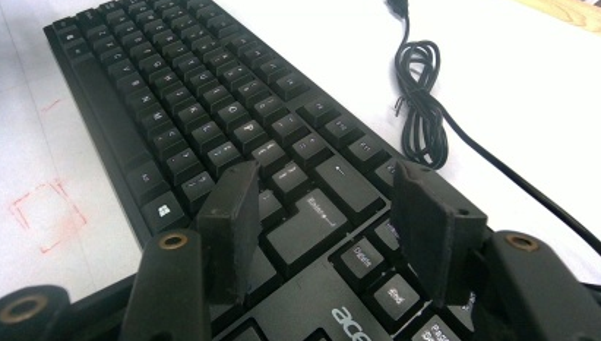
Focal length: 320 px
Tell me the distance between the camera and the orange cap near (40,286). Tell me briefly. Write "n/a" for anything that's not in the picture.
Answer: n/a
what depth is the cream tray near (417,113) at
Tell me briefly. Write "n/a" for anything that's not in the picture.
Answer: n/a
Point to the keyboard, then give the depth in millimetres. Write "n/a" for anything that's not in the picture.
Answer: (133,119), 189 mm
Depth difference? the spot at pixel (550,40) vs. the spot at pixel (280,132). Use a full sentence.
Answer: The spot at pixel (550,40) sits deeper in the scene than the spot at pixel (280,132), by 91 mm.
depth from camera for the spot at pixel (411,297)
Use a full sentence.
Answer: Looking through the camera, the spot at pixel (411,297) is about 121 mm away.
